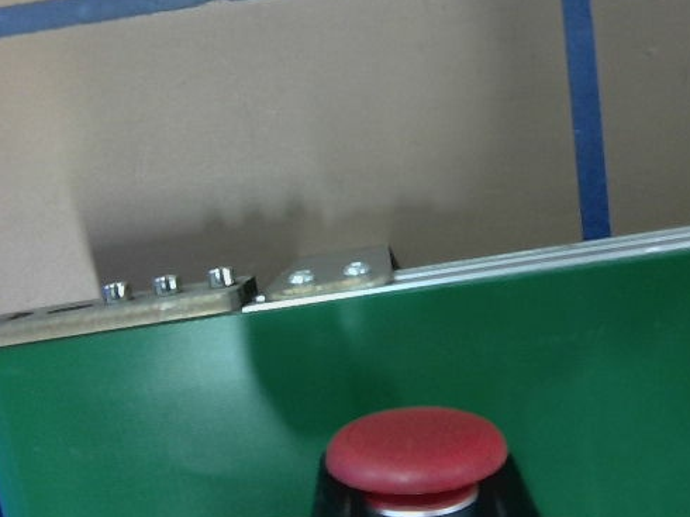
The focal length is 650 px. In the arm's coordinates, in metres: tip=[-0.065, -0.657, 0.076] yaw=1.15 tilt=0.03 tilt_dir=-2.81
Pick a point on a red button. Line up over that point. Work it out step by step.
Red button: at (420, 450)
Going straight down, the gripper lands at: (426, 490)
Error right in the picture ≈ -0.002 m
Error up in the picture ≈ 0.019 m
Picture right, in the arm's axes = (cos(yaw), sin(yaw)) = (cos(1.15), sin(1.15)) = (0.408, 0.913)
Picture up, in the arm's axes = (-sin(yaw), cos(yaw)) = (-0.913, 0.408)
Move = error right × picture right + error up × picture up = -0.002 × (0.408, 0.913) + 0.019 × (-0.913, 0.408) = (-0.018, 0.006) m
Target = tip + move = (-0.065, -0.657) + (-0.018, 0.006) = (-0.083, -0.651) m
Length of the move = √((-0.018)² + 0.006²) = 0.019 m
Lined up to begin with (within 0.02 m)? 0.019 < 0.02, so yes
